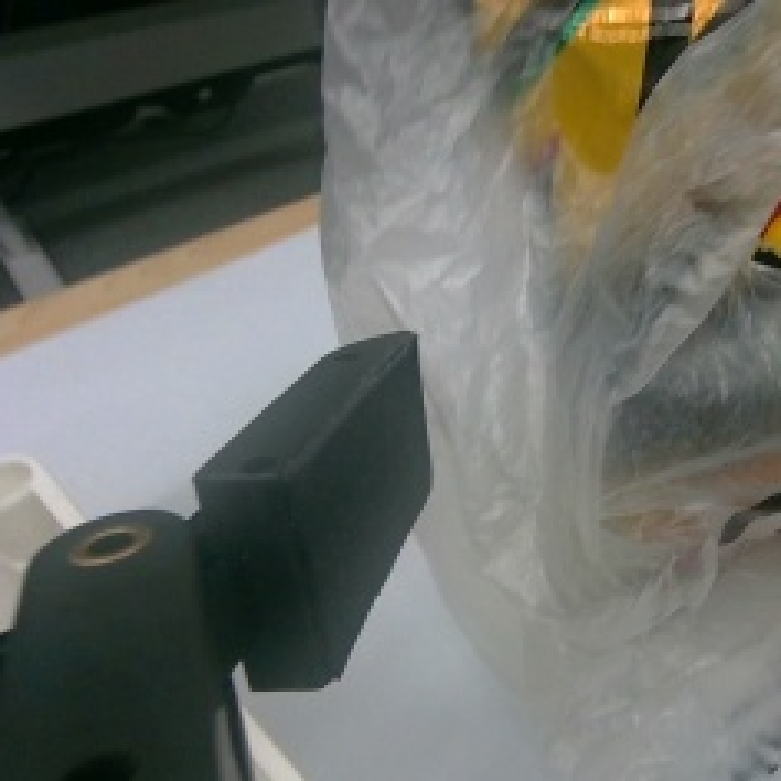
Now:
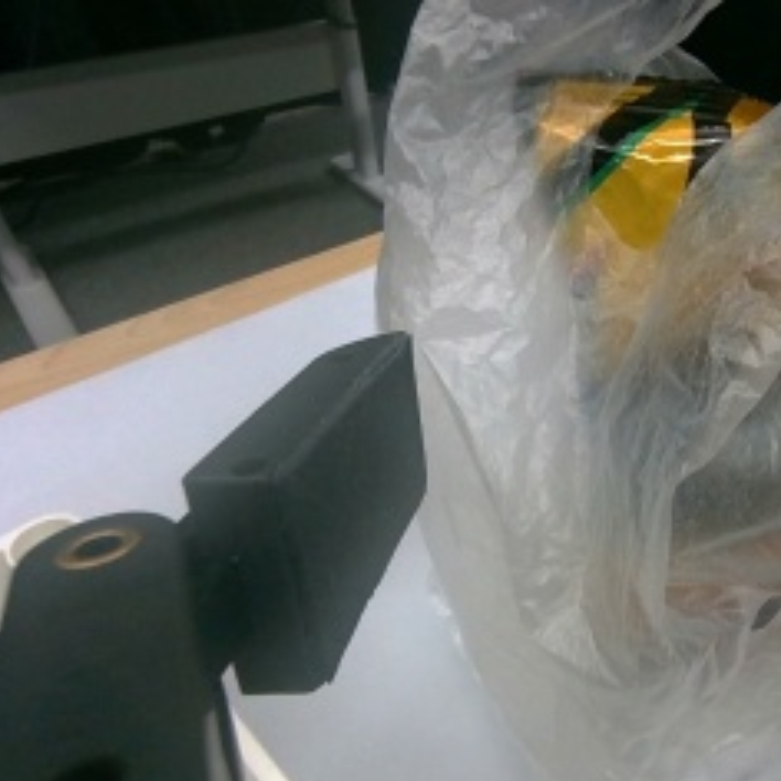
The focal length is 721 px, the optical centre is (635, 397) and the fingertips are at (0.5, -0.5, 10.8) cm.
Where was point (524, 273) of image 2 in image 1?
[478, 193]
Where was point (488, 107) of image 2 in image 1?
[437, 5]
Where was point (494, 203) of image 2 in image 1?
[446, 115]
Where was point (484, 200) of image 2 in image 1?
[436, 110]
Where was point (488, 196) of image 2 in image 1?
[439, 107]
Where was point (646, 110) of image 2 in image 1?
out of view
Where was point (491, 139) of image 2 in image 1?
[442, 42]
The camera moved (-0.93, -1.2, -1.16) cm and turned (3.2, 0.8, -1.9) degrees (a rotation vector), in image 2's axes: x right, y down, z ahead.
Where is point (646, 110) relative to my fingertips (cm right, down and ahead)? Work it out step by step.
In image 1: out of view, so can't triangulate
Depth ≈ 15.0 cm
Right of the camera = (x - centre x) * depth / focal length = (646 - 635) * 15.0 / 721 = 0.2 cm
Down from the camera = (y - centre y) * depth / focal length = (110 - 397) * 15.0 / 721 = -6.0 cm
From the fingertips = (right, down, depth) - fingertips = (0.2, -6.0, 15.0) - (0.5, -0.5, 10.8) = (-0.3, -5.5, 4.2) cm
Between the fingers? no
